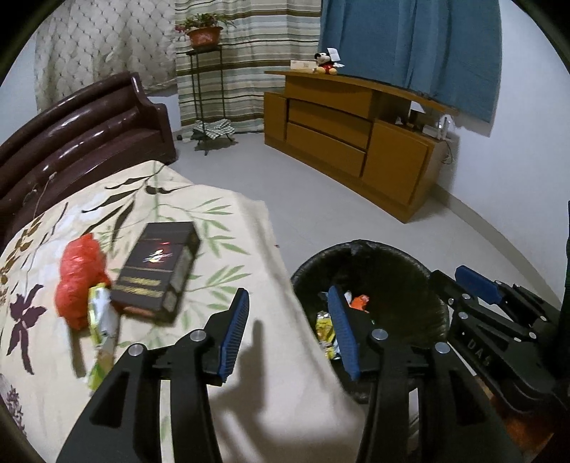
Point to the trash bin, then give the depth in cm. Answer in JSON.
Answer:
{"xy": [398, 263], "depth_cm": 32.9}

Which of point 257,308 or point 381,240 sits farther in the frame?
point 381,240

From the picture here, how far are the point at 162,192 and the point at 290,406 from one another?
0.984 feet

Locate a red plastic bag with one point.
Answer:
[76, 281]

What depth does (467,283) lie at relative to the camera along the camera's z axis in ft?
0.485

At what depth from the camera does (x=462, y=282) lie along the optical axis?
15.4 cm

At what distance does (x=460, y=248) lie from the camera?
101.0cm

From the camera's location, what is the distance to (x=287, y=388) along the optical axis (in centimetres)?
11.1

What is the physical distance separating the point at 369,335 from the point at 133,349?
0.093 m

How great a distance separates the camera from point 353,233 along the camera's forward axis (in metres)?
1.075

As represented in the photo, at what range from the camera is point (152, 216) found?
0.723 feet

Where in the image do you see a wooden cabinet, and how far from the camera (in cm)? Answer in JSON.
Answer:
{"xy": [349, 142], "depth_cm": 115.0}

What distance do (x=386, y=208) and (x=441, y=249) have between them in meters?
0.410

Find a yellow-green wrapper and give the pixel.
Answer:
(101, 320)

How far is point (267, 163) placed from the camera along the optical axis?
157.2 cm

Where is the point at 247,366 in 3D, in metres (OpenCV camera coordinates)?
(-0.026, 0.079, 0.119)

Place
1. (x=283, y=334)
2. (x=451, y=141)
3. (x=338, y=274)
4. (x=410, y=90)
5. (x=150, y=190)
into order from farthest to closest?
1. (x=410, y=90)
2. (x=451, y=141)
3. (x=338, y=274)
4. (x=150, y=190)
5. (x=283, y=334)

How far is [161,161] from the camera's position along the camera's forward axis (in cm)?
151.1

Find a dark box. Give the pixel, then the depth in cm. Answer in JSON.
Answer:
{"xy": [158, 272], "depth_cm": 14.1}

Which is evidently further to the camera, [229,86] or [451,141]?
[229,86]

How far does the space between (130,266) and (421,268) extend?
378mm

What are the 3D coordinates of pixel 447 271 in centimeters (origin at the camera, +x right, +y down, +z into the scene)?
(81.5, 16.6, 89.4)

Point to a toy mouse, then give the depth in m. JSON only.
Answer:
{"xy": [327, 64], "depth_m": 1.091}
